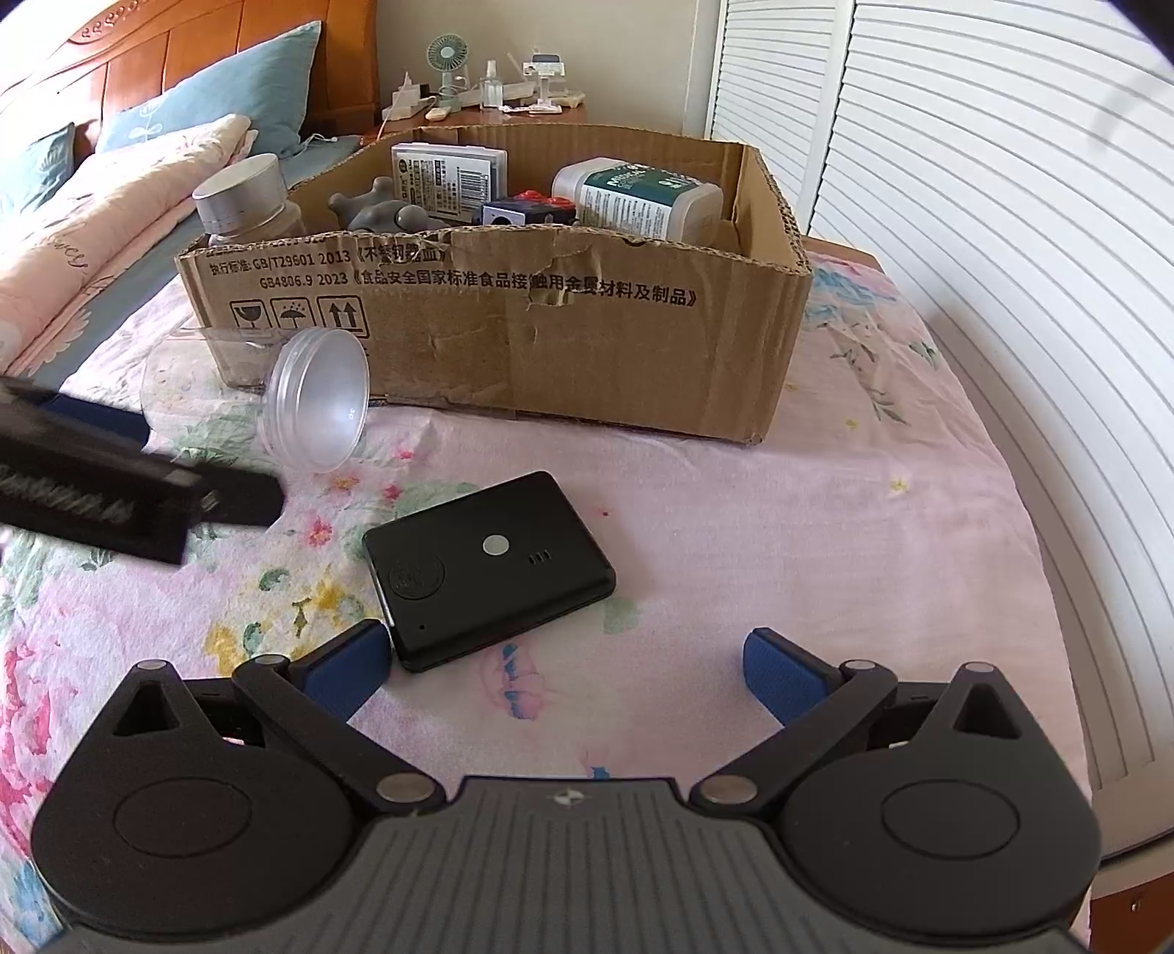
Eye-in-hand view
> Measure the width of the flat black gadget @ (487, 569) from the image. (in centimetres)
around 6.6 centimetres
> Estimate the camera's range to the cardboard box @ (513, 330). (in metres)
around 0.181 metres
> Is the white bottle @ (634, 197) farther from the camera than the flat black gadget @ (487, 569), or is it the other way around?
the white bottle
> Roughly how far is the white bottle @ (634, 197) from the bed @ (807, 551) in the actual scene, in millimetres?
around 203 millimetres
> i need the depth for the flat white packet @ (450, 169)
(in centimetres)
around 28.7 centimetres
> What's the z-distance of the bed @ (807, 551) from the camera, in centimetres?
around 17.3 centimetres
